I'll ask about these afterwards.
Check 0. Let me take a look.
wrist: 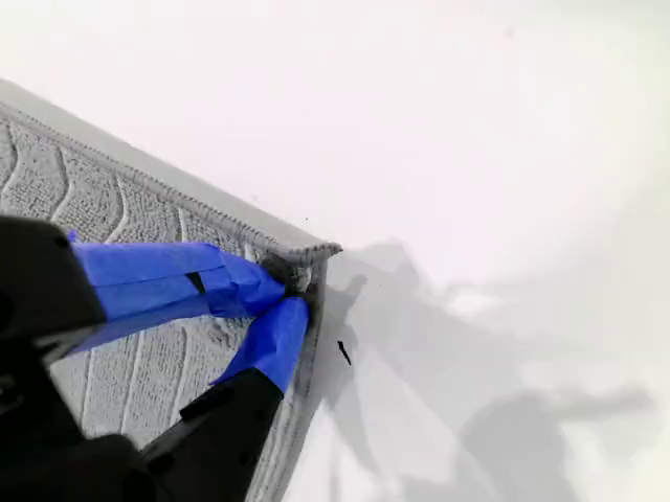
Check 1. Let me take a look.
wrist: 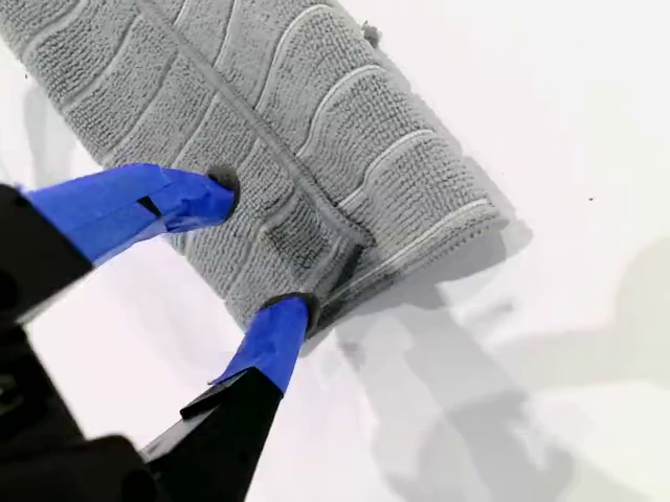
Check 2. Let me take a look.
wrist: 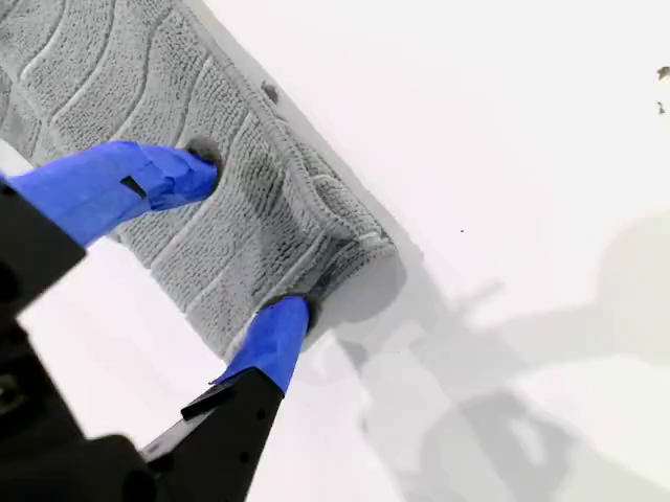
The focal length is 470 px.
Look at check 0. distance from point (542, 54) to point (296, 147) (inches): 2.9
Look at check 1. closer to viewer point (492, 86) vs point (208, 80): point (492, 86)
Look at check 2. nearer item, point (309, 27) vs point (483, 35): point (483, 35)
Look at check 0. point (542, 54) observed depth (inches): 4.6
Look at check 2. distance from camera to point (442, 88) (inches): 5.9
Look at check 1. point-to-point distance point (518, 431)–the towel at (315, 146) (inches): 4.2
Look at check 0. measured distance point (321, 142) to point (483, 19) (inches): 2.2
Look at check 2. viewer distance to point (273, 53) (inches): 6.7
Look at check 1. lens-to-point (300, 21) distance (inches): 5.5
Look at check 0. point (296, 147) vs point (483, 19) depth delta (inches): 1.2
